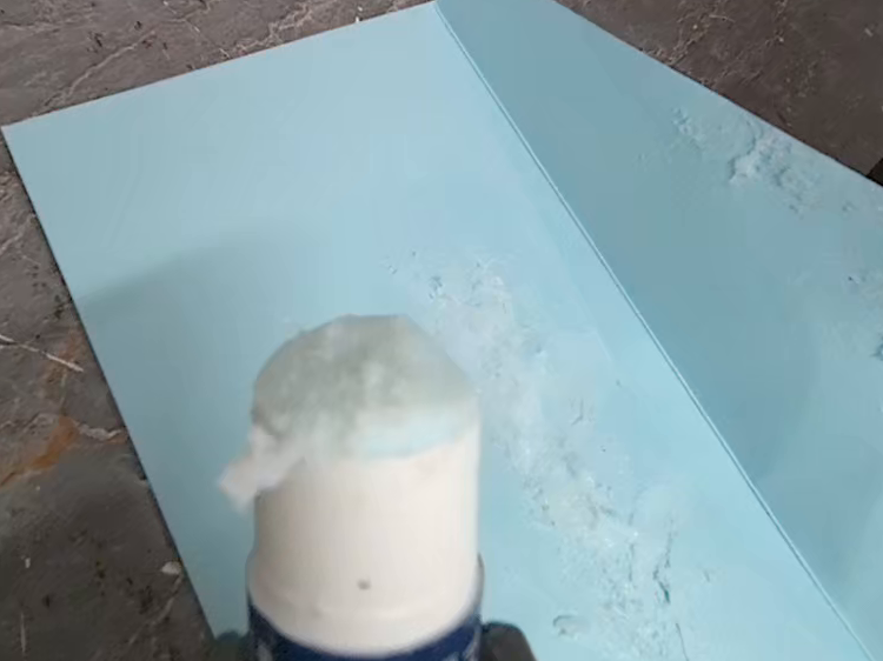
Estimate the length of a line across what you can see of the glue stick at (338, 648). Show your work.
True size ≈ 2.1 cm
Edge pixels: (252, 649), (478, 647)
Size in pixels = √((478 - 252)² + (649 - 647)²) = 226 px
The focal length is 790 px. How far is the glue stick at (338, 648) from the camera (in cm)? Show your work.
Depth = focal length × true size / size in pixels = 790 × 2.1 / 226 = 7.3 cm
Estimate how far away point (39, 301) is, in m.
0.148
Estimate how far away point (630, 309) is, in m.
0.178
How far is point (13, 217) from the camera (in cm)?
15.4
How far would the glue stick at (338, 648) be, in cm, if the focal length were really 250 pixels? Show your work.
Depth = focal length × true size / size in pixels = 250 × 2.1 / 226 = 2.3 cm
